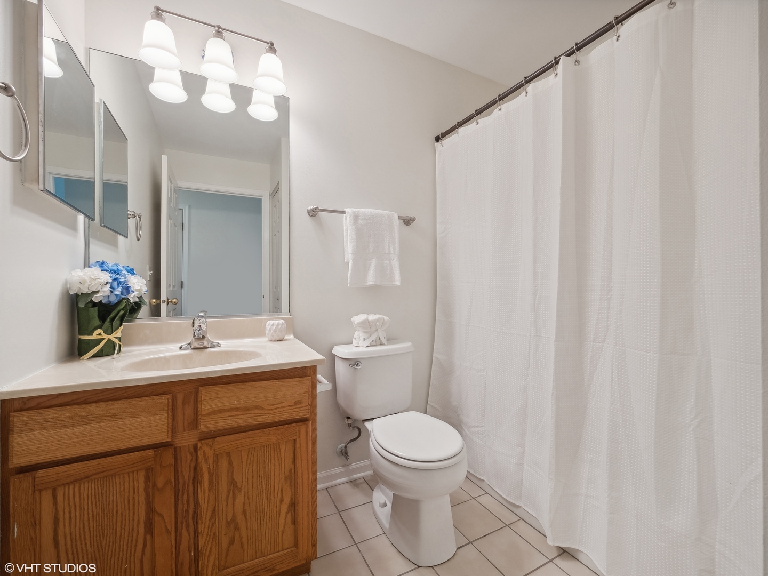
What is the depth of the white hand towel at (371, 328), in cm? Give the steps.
Edges: (351, 320), (390, 320)
Actual size ≈ 20.4 cm
Size in pixels = 390 − 351 = 39 px
Focal length ≈ 310 px
Depth = focal length × actual size / size in pixels = 310 × 20.4 / 39 = 162.2 cm
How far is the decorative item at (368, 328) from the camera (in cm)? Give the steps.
Edges: (351, 320), (390, 320)
Actual size ≈ 20.3 cm
Size in pixels = 390 − 351 = 39 px
Depth = focal length × actual size / size in pixels = 310 × 20.3 / 39 = 161.4 cm
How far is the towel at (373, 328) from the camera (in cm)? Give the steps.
Edges: (351, 320), (390, 320)
Actual size ≈ 20.4 cm
Size in pixels = 390 − 351 = 39 px
Depth = focal length × actual size / size in pixels = 310 × 20.4 / 39 = 162.2 cm
